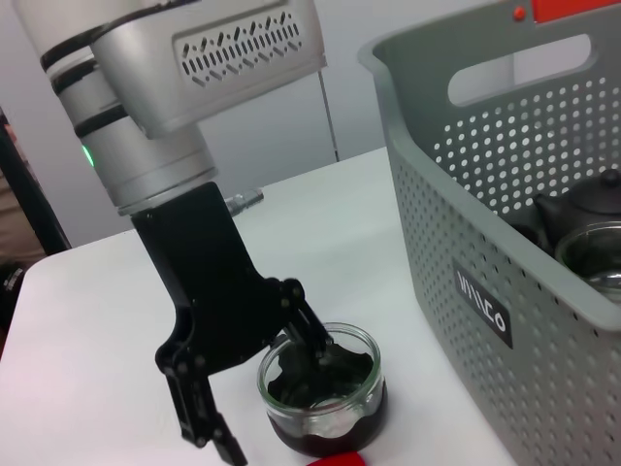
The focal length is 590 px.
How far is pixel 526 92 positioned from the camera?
428mm

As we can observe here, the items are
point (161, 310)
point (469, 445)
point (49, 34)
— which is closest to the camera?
point (49, 34)

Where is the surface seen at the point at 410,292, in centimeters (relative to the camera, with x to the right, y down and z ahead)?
(7.5, 4.5, 46.6)

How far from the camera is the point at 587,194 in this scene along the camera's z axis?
423mm

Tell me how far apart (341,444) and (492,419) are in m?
0.09

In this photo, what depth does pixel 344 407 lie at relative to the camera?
32.4 cm

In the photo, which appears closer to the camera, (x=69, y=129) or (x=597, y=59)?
(x=597, y=59)

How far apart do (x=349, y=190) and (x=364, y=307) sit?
7.96 inches

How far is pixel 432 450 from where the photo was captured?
0.34 m

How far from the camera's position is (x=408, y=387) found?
1.261 feet

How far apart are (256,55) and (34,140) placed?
1.914 feet

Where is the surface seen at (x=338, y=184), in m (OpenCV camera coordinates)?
(0.024, -0.057, 0.653)

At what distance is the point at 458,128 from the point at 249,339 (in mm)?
226

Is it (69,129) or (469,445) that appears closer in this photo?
(469,445)

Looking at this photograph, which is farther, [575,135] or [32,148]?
[32,148]

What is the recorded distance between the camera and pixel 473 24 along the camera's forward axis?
39.3cm

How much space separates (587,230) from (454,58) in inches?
5.93

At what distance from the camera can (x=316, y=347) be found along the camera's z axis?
35.2cm

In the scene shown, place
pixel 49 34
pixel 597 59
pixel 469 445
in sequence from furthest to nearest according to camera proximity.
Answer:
pixel 597 59
pixel 469 445
pixel 49 34

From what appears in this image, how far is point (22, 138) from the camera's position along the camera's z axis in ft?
2.40

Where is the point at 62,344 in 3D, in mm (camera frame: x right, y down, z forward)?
(-219, 94, 513)

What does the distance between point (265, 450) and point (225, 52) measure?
0.800ft

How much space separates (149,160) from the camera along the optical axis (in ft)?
0.84
